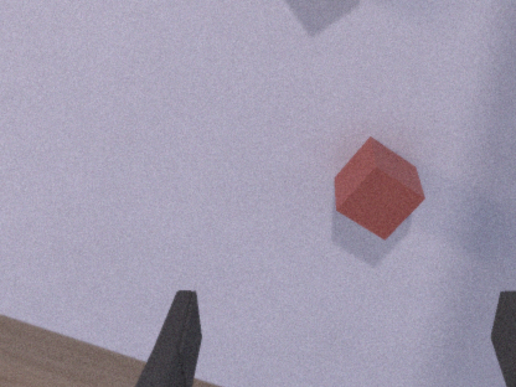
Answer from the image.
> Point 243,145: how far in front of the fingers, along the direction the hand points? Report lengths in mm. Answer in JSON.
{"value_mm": 148}
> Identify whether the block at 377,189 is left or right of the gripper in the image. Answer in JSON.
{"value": "right"}
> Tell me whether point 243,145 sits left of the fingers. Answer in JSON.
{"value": true}
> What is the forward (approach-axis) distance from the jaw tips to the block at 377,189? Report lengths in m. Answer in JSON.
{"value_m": 0.118}
